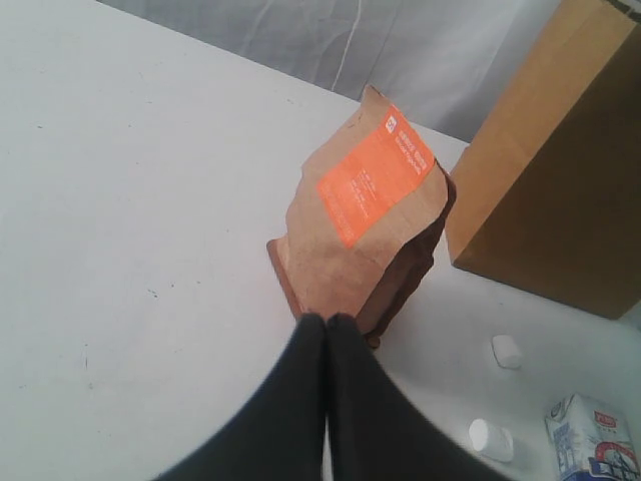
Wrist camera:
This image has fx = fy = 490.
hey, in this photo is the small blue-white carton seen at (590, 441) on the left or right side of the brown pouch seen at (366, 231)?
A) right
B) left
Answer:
A
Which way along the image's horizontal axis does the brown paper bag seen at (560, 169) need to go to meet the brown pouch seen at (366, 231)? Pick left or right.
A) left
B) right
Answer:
A
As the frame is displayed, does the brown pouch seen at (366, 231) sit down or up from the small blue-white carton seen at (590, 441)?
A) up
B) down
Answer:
A
